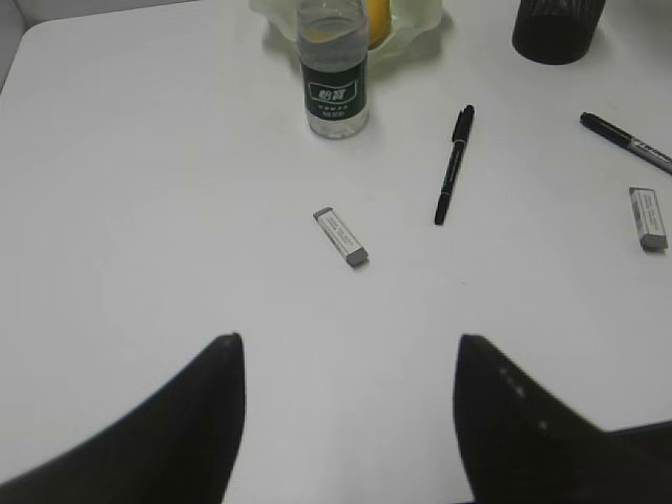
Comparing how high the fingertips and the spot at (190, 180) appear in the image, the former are lower.
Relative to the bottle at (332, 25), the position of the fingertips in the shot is lower.
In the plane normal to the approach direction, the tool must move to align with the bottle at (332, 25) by 0.008 m to the left and 0.078 m up.
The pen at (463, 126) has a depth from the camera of 0.473 m.
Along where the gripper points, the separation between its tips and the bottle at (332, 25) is 0.335 m.
